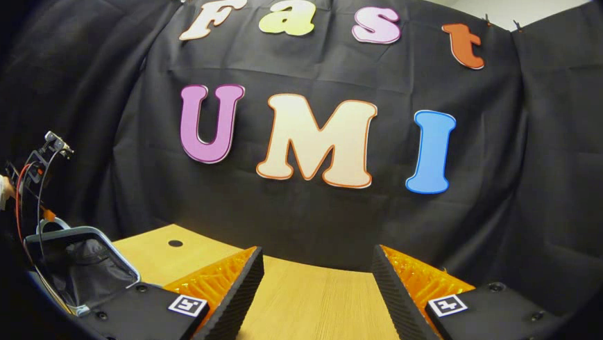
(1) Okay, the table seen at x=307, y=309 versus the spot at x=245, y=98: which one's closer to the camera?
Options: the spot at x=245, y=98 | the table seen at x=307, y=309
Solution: the table seen at x=307, y=309
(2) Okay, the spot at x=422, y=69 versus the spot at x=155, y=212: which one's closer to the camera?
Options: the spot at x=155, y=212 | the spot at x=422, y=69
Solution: the spot at x=422, y=69
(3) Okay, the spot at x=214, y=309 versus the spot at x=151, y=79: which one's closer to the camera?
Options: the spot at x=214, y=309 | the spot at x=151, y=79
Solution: the spot at x=214, y=309
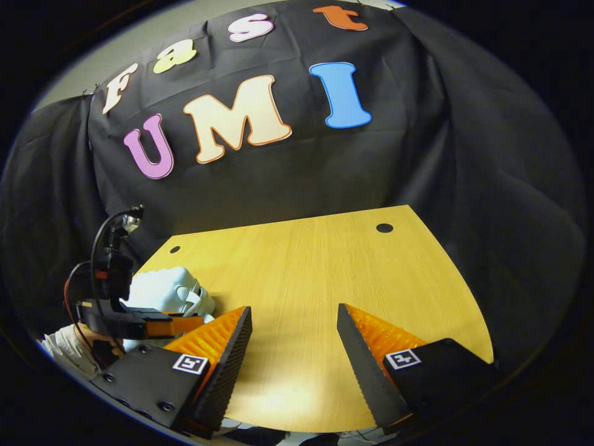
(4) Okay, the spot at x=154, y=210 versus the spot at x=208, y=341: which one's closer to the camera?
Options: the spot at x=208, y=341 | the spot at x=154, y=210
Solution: the spot at x=208, y=341
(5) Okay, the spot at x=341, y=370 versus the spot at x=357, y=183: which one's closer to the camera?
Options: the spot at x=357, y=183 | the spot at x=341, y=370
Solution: the spot at x=341, y=370
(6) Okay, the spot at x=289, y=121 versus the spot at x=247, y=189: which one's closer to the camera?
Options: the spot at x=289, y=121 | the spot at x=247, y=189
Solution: the spot at x=289, y=121
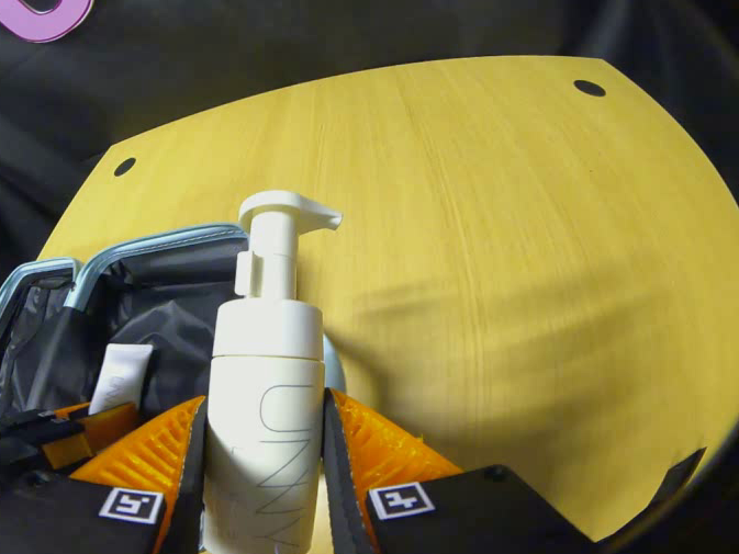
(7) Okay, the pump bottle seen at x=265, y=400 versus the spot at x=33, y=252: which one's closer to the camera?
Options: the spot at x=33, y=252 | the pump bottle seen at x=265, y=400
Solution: the pump bottle seen at x=265, y=400
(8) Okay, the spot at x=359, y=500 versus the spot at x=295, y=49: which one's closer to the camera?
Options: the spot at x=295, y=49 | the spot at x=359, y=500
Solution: the spot at x=359, y=500
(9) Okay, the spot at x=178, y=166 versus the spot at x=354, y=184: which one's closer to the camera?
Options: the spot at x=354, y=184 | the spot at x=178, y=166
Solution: the spot at x=354, y=184
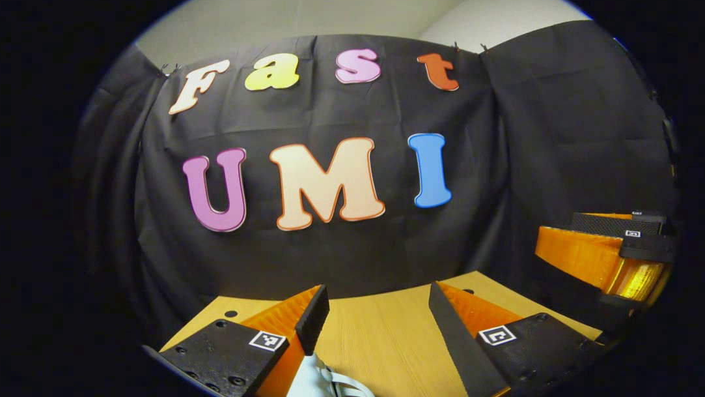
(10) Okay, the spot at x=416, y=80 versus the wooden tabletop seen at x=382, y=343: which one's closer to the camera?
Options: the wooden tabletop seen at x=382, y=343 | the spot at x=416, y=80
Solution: the wooden tabletop seen at x=382, y=343
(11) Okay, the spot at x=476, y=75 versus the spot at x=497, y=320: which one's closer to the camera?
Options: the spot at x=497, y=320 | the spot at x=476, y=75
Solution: the spot at x=497, y=320
